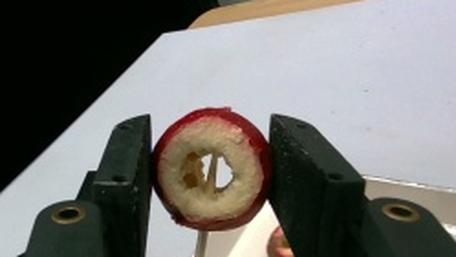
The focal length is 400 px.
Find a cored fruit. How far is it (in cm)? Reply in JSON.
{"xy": [213, 136], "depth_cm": 8.4}
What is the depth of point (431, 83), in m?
0.258
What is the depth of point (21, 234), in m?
0.382
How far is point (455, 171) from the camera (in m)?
0.204
